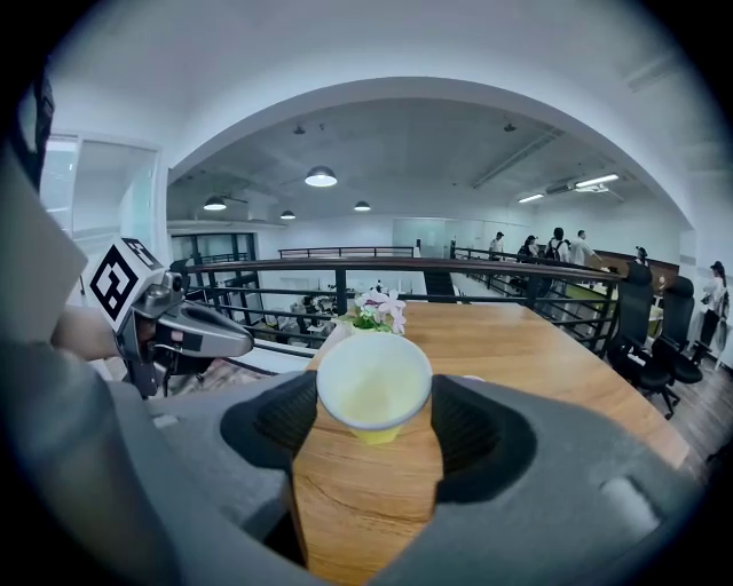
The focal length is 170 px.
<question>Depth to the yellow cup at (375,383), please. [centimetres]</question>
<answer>~10 centimetres</answer>
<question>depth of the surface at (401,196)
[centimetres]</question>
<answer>~524 centimetres</answer>
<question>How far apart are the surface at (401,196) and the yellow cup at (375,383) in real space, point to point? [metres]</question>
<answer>~6.07 metres</answer>
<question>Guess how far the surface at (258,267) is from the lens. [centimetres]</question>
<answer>~116 centimetres</answer>
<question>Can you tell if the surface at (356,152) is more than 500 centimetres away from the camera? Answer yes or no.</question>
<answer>no</answer>
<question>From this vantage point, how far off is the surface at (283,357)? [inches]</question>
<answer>~57 inches</answer>
